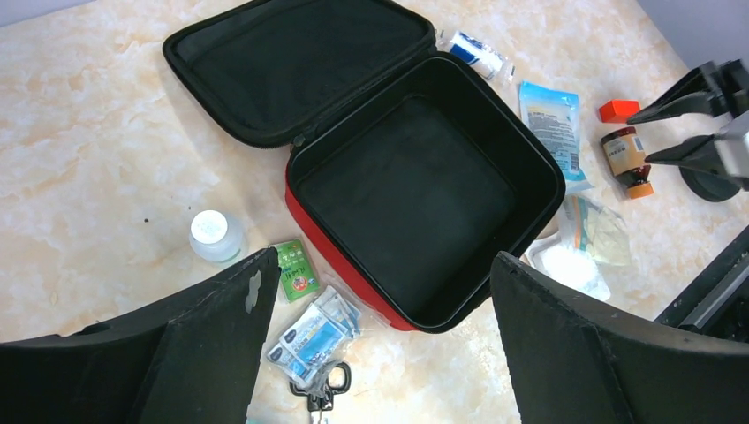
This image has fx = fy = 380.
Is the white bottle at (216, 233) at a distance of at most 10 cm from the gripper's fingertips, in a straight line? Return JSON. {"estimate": false}
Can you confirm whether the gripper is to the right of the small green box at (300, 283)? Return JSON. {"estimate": true}
